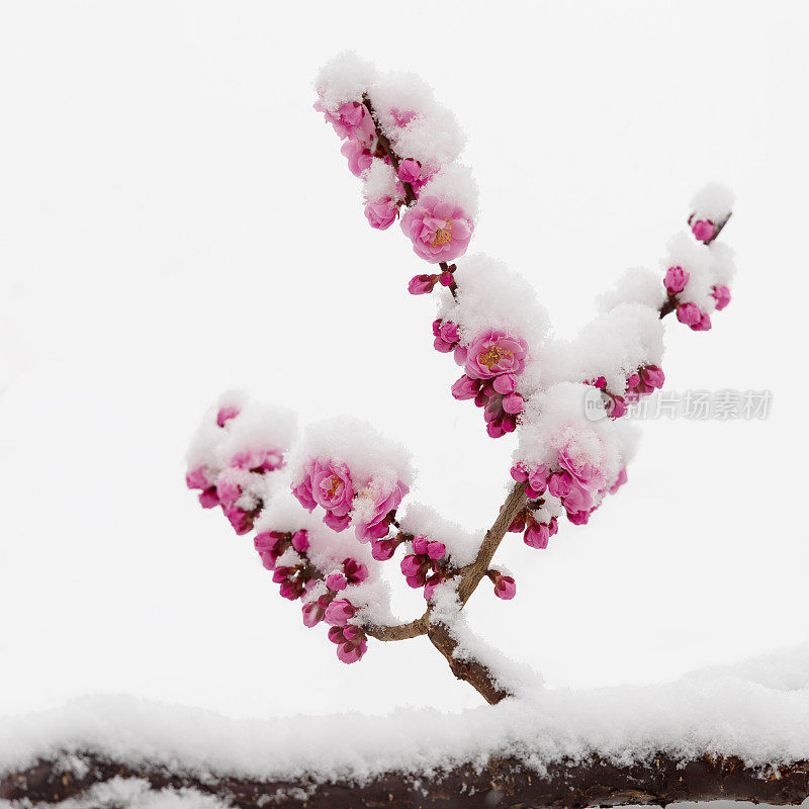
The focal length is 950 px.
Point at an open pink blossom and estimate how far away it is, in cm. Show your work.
Location: (437, 230)
Opposite edges: (406, 212), (467, 246)
Size in the image = √((467 - 406)² + (246 - 212)²) = 70 px
Real size ≈ 2.4 cm
Depth = focal length × real size / size in the image = 950 × 2.4 / 70 = 32.6 cm
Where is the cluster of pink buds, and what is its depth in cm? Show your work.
Location: (426, 209)
Opposite edges: (319, 100), (456, 256)
Size in the image = √((456 - 319)² + (256 - 100)²) = 208 px
Real size ≈ 7.2 cm
Depth = focal length × real size / size in the image = 950 × 7.2 / 208 = 32.9 cm
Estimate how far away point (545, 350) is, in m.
0.344
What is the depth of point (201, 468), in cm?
38.5
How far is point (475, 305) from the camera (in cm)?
33.4
